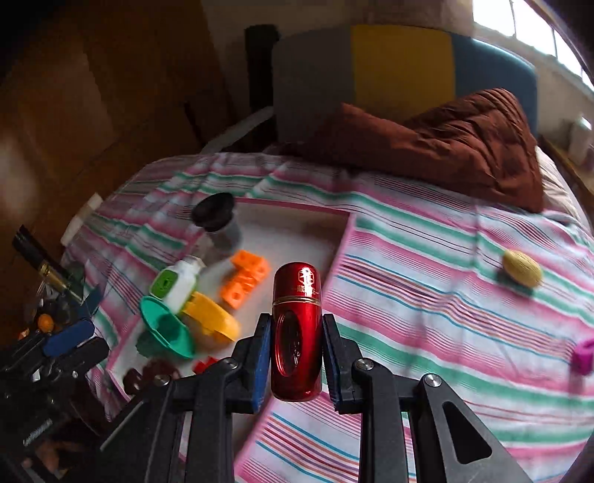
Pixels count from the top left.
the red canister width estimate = 2 cm
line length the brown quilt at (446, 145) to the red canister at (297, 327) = 35 cm
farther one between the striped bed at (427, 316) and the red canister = the striped bed
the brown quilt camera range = 27 cm
